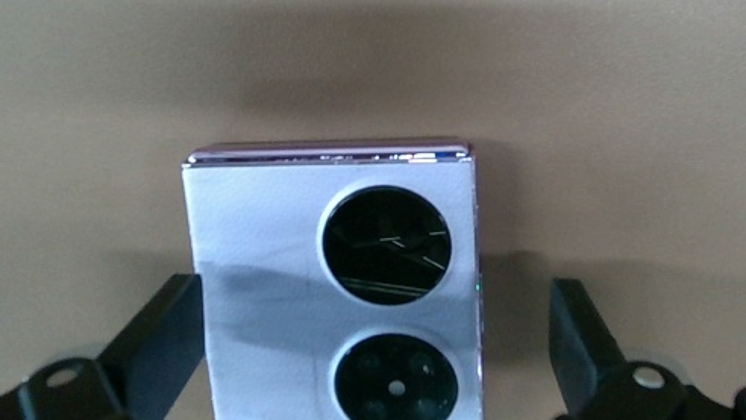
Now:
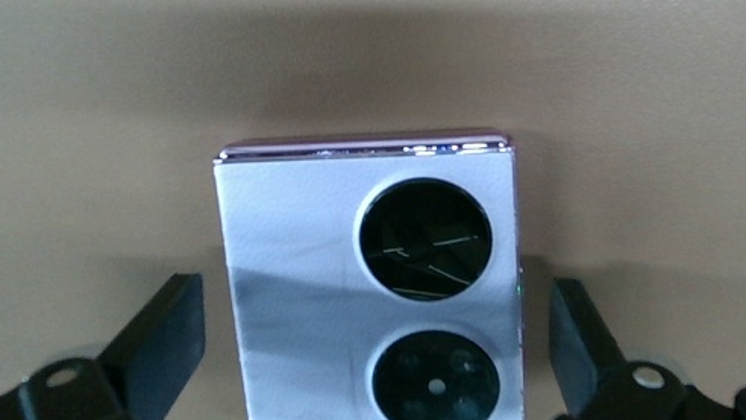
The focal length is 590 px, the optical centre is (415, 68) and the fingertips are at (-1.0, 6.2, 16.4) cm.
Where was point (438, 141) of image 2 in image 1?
[401, 150]
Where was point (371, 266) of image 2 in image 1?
[334, 270]
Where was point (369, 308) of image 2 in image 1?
[331, 311]
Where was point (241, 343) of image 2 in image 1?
[208, 342]
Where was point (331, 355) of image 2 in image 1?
[294, 356]
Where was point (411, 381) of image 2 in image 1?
[372, 382]
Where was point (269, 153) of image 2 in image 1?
[236, 158]
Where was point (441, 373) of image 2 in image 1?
[402, 375]
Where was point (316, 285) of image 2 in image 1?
[280, 288]
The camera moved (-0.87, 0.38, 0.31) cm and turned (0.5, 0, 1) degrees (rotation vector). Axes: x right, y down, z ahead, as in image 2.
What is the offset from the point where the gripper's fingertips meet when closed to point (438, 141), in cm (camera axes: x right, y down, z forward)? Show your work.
Same point in image 1: (401, 150)
Lens distortion: small
With the camera's turn undone = (401, 150) rotated by (-0.5, 0, -1) degrees = (402, 155)
Parallax in x = 402 - 438 = -36 px
Pixels from centre = 402 - 415 = -13 px
Depth = (focal length × move right - pixels from centre × move ahead) / parallax = (590 × (-0.87) - (-13) × 0.31) / (-36) = (-513.3 - (-4.03)) / (-36) = -509.27 / (-36) = 14.1 cm
Right of the camera = (x - centre x) × depth / focal length = (438 - 415) × 14.1 / 590 = 0.5 cm
Down from the camera = (y - centre y) × depth / focal length = (141 - 68) × 14.1 / 590 = 1.7 cm
Offset = (right, down, depth) - fingertips = (0.5, 1.7, 14.1) - (-1.0, 6.2, 16.4) = (1.5, -4.5, -2.3) cm
Between the fingers? no
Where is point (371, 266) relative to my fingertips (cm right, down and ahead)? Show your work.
Same point in image 1: (334, 270)
Lens distortion: small
With the camera's turn undone = (334, 270) rotated by (-0.5, 0, -1) degrees = (337, 277)
Parallax in x = 337 - 371 = -34 px
Pixels from centre = 337 - 415 = -78 px
Depth = (focal length × move right - pixels from centre × move ahead) / parallax = (590 × (-0.87) - (-78) × 0.31) / (-34) = (-513.3 - (-24.18)) / (-34) = -489.12 / (-34) = 14.4 cm
Right of the camera = (x - centre x) × depth / focal length = (371 - 415) × 14.4 / 590 = -1.1 cm
Down from the camera = (y - centre y) × depth / focal length = (266 - 68) × 14.4 / 590 = 4.8 cm
Offset = (right, down, depth) - fingertips = (-1.1, 4.8, 14.4) - (-1.0, 6.2, 16.4) = (-0.1, -1.4, -2.0) cm
Between the fingers? maybe
